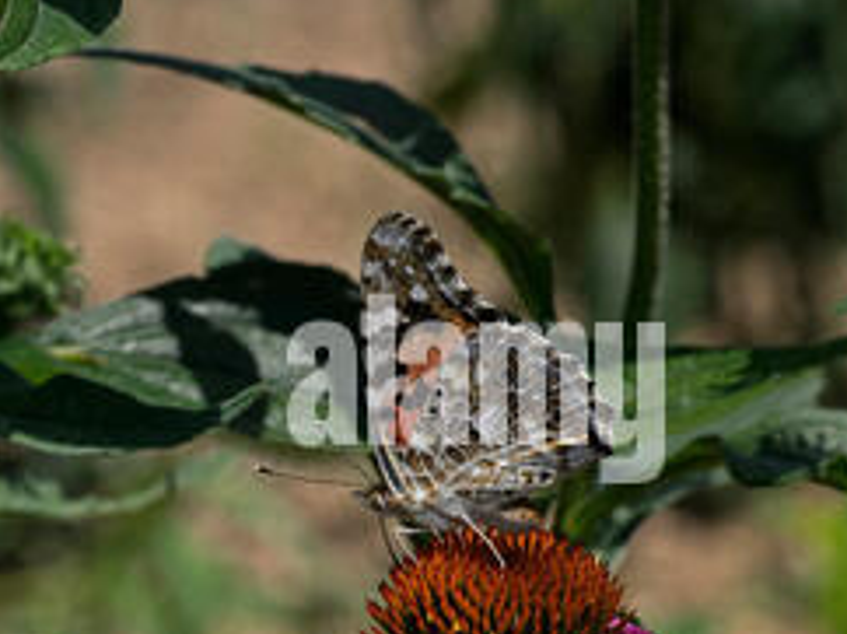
Input: What's the actual width across the butterfly near (463, 397)?
Output: 2.7 cm
Input: Next: overall length of the butterfly near (463, 397).
A) 3.0 cm B) 4.3 cm C) 6.1 cm D) 2.1 cm
Output: B)
